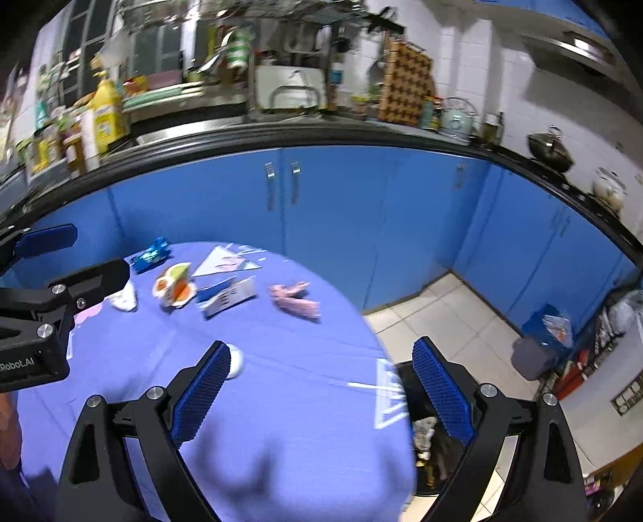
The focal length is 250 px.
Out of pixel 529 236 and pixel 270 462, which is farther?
pixel 529 236

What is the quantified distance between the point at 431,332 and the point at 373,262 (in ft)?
1.552

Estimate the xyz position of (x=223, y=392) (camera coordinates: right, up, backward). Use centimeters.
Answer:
(-10.2, -12.4, -22.3)

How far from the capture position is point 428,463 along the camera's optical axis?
14.59 inches

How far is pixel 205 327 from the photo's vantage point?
28.5 cm

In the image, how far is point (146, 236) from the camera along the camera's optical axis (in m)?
0.420

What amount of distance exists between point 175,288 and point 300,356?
19.5 cm

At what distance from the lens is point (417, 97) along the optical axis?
3.119ft

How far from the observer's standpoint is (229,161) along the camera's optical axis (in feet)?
1.404

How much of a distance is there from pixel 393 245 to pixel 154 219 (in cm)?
76.5

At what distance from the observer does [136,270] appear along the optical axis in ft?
1.113

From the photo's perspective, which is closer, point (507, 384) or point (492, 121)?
point (507, 384)

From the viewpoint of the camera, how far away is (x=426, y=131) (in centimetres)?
104.8

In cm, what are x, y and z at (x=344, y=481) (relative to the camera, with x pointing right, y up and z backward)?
(2.1, -18.7, -16.2)

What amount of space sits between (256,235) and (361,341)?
1.261ft

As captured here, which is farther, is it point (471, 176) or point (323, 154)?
point (471, 176)

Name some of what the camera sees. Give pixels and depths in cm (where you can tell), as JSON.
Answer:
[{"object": "pink wrapper", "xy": [295, 299]}, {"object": "black bin", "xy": [434, 438], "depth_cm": 38.5}]

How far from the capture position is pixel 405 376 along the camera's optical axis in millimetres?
362
